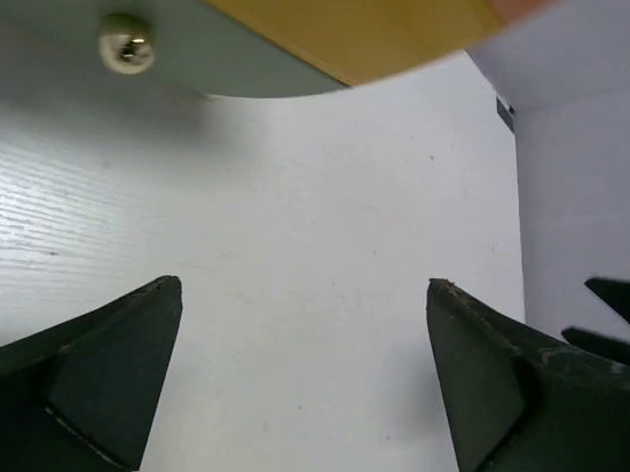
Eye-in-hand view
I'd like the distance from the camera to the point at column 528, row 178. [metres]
0.897
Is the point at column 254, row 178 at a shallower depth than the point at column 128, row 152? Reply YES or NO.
NO
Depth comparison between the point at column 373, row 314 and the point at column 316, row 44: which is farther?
point at column 373, row 314
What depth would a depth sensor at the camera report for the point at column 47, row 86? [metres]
0.211
